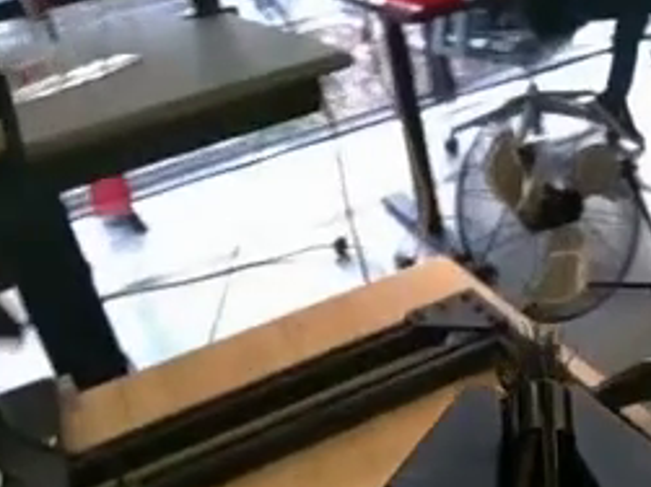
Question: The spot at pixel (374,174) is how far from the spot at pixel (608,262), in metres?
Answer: 1.272 m

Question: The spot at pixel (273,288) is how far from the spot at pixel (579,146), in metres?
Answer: 1.024 m

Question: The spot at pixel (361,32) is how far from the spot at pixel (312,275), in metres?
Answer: 1.196 m

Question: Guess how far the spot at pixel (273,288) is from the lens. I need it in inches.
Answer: 103.2 in

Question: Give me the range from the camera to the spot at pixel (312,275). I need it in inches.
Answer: 103.8 in

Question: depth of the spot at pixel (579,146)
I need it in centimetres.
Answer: 212.7 cm

